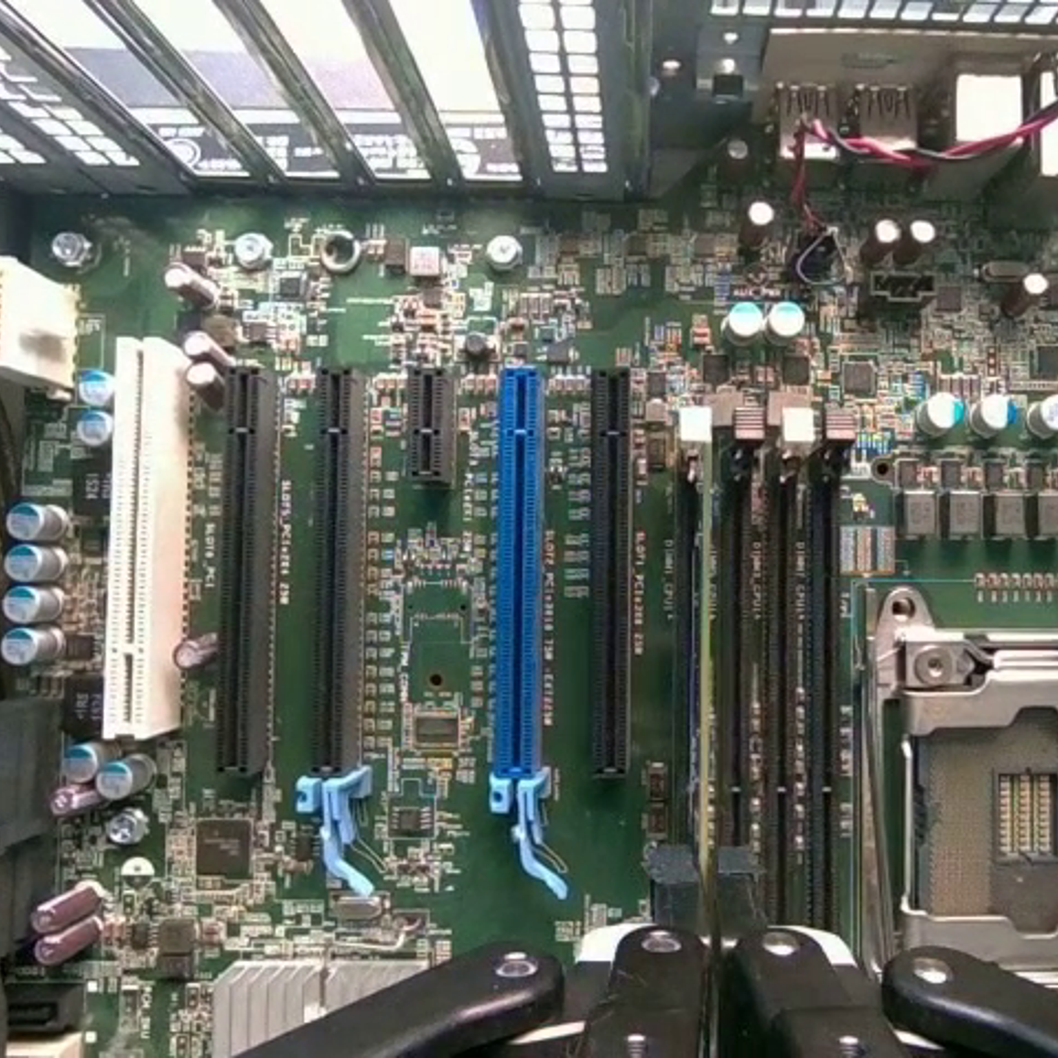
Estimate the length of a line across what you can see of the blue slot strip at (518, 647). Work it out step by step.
Physical size ≈ 11.0 cm
Opposite edges: (505, 367), (530, 873)
Size in the image = √((530 - 505)² + (873 - 367)²) = 507 px
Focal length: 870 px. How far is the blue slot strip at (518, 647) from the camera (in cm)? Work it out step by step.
Depth = focal length × physical size / size in the image = 870 × 11.0 / 507 = 18.9 cm
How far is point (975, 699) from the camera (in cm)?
19.4
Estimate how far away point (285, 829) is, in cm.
19.6
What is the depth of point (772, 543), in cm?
20.0
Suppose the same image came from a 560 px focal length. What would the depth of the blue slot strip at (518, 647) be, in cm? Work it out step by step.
Depth = focal length × physical size / size in the image = 560 × 11.0 / 507 = 12.1 cm
